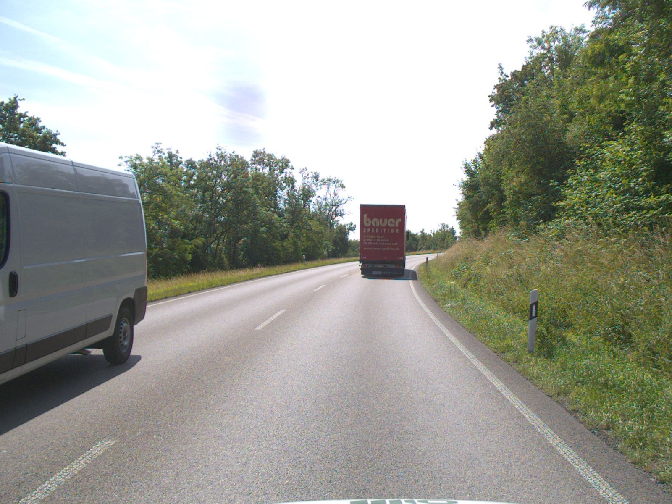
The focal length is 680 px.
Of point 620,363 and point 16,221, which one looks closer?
point 16,221

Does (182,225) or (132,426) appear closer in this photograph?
(132,426)

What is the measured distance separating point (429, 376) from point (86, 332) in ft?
13.5

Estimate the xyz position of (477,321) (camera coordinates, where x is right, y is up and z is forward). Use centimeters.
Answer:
(296, -140, 1411)

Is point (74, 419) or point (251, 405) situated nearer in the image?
point (74, 419)

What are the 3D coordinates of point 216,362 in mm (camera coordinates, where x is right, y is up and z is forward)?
(-1629, -1446, 9408)

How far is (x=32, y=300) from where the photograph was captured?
6.56 m

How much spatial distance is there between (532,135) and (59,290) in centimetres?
2437

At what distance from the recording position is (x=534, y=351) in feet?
34.2

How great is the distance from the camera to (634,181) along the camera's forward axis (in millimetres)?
16055

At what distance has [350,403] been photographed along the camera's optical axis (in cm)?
684

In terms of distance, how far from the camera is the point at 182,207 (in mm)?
67753

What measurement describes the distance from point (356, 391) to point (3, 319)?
3.52 meters

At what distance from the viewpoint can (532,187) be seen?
29.6 metres

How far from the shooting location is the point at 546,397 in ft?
23.4

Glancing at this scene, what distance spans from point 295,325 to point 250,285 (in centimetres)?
1448

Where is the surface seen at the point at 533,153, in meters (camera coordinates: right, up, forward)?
(8.15, 3.89, 27.63)

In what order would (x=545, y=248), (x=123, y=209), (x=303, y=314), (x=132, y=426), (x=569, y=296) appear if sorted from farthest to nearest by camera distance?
(x=545, y=248) → (x=303, y=314) → (x=569, y=296) → (x=123, y=209) → (x=132, y=426)

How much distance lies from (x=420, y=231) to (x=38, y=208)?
31388 millimetres

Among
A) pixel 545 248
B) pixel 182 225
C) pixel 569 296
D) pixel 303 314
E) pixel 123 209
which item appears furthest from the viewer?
pixel 182 225

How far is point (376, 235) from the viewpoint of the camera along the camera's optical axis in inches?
1476

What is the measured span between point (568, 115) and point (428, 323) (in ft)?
61.6

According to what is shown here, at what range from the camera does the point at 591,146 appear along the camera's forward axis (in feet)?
87.0
